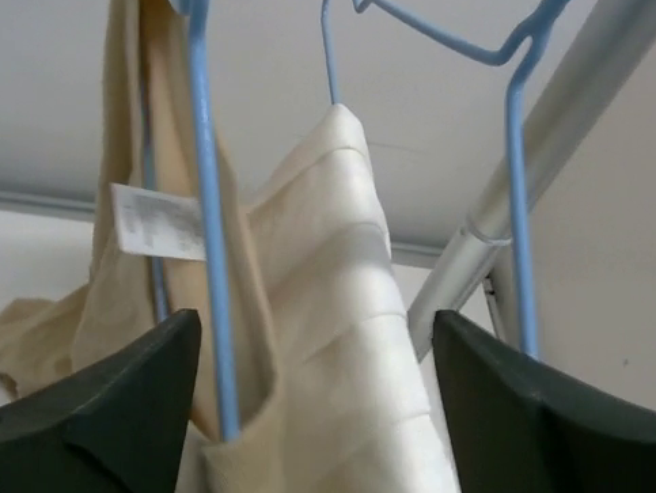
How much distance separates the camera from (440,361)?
0.455ft

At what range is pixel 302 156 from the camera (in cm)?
26.7

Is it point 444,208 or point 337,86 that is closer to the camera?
point 337,86

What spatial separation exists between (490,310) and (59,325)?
57.2 centimetres

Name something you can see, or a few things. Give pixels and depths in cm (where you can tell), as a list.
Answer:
- hanger wire (207, 181)
- paler cream cloth (342, 317): 23.1 cm

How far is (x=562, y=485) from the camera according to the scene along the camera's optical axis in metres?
0.070

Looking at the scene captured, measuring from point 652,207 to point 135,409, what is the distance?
2.017 ft

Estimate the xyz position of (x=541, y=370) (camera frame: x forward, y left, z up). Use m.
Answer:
(0.098, -0.039, -0.023)

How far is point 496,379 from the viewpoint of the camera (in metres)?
0.095

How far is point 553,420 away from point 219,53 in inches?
22.21

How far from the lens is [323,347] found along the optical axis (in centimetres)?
23.2

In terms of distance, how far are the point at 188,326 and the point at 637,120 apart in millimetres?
630

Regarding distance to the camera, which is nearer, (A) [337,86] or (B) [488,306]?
(A) [337,86]

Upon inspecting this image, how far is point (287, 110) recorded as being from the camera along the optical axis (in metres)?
0.627

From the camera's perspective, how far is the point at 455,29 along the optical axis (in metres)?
0.563

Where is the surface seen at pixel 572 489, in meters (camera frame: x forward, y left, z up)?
(0.068, -0.031, -0.031)

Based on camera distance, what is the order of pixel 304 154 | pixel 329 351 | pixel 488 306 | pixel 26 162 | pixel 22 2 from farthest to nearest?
pixel 488 306 → pixel 26 162 → pixel 22 2 → pixel 304 154 → pixel 329 351

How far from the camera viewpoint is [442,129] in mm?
674
